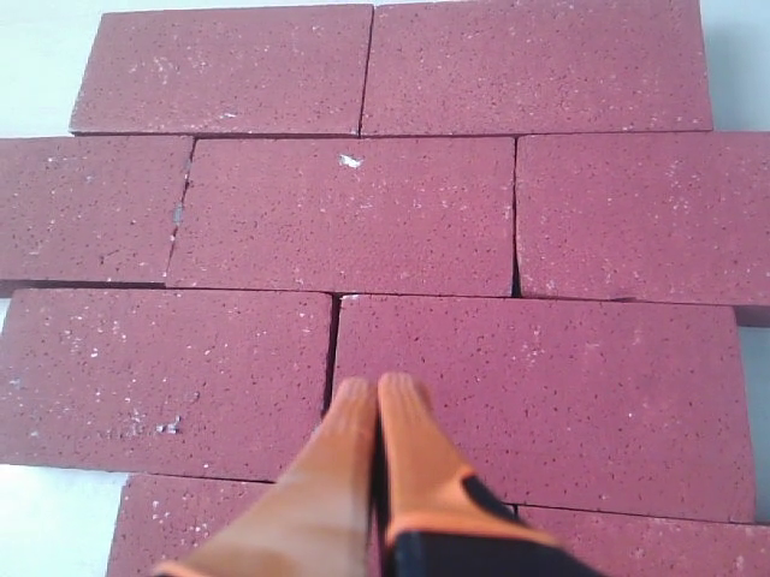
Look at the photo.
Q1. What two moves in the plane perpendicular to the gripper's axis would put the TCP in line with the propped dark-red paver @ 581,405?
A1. Right: 12 cm / down: 13 cm

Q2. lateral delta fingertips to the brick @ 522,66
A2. Right: 11 cm

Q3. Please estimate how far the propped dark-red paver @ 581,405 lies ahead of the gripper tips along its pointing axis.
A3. 19 cm

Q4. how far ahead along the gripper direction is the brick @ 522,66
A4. 35 cm

